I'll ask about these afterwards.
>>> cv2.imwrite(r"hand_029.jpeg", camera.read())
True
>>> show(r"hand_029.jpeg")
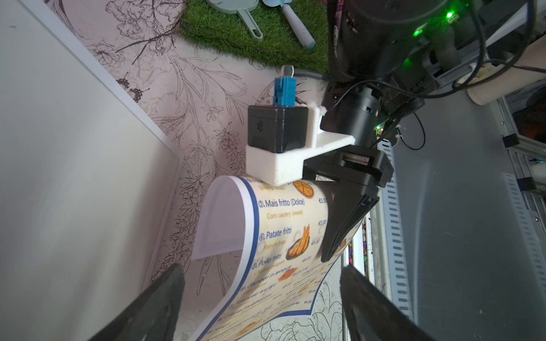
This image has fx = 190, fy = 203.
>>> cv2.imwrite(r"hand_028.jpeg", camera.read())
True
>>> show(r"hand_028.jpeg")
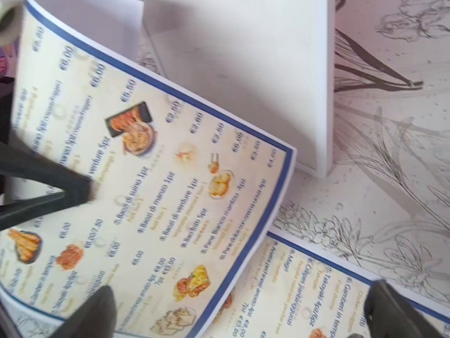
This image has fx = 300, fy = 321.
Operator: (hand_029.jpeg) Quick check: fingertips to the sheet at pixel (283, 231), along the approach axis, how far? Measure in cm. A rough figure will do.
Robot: About 3 centimetres.
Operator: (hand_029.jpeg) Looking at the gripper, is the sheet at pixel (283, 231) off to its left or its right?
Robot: Right.
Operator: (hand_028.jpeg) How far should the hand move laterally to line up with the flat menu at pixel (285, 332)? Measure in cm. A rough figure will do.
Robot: Right by 4 centimetres.
